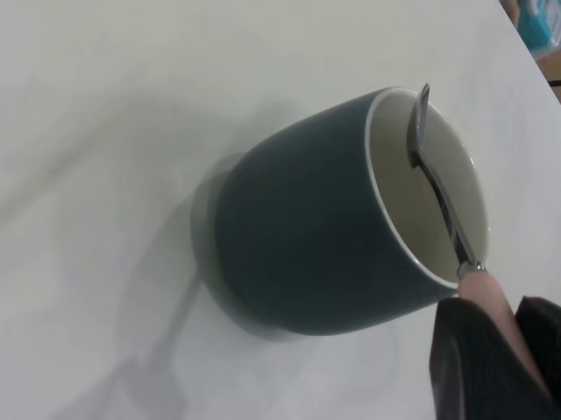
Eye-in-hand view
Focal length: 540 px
* **the grey cup @ x=316, y=230 camera range:** 18.6 centimetres
* **distance camera to the spoon:** 23.0 centimetres
* **depth order pixel x=81, y=116 vs pixel x=179, y=82 - farther:** Pixel x=179, y=82
